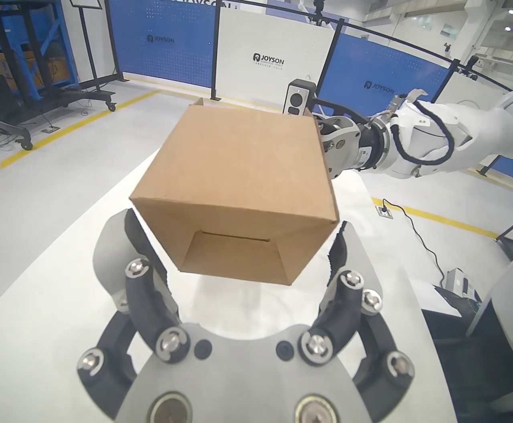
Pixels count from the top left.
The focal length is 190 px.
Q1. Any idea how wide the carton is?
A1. 8.2 cm or so.

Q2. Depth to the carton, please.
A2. Maybe 8.5 cm.

